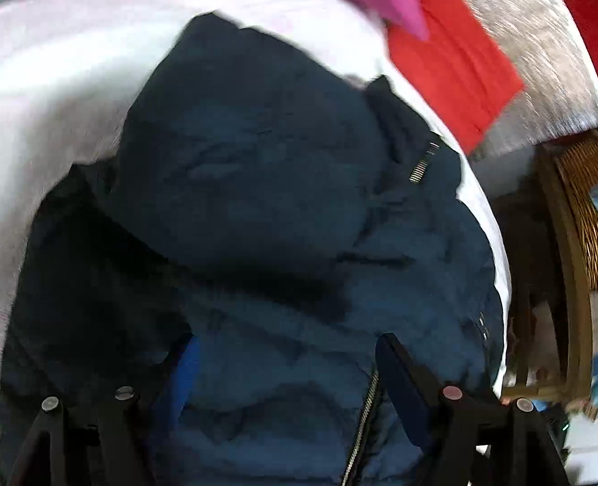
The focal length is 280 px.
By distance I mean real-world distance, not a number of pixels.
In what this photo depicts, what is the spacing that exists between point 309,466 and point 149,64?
0.981ft

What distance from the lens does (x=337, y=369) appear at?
0.170 metres

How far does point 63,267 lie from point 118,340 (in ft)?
0.142

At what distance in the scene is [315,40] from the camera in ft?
0.898

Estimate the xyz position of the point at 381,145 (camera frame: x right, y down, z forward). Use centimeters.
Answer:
(8.2, -9.7, 25.7)

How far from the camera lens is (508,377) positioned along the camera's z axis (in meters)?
0.644

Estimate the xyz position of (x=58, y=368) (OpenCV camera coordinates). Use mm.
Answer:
(-105, 53, 78)

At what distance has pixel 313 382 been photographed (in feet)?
0.513

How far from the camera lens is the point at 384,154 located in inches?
10.10

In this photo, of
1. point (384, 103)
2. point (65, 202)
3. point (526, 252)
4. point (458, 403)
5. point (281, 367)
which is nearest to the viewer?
point (458, 403)

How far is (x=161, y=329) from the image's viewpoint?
114 millimetres

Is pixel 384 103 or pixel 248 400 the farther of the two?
pixel 384 103

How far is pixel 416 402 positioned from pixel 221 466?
107 mm

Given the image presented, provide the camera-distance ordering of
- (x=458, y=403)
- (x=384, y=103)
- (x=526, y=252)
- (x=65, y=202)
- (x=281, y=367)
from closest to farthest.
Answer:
(x=458, y=403), (x=65, y=202), (x=281, y=367), (x=384, y=103), (x=526, y=252)

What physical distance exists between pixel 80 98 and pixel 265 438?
0.771 feet

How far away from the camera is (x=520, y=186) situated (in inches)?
32.88

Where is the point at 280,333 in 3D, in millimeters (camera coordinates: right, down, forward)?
(-10, 51, 152)

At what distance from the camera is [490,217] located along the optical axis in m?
0.610

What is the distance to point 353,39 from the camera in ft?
0.974

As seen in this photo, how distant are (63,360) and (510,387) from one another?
1.033 metres

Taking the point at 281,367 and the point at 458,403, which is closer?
the point at 458,403

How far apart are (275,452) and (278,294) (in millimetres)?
94

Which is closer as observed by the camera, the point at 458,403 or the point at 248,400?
the point at 458,403
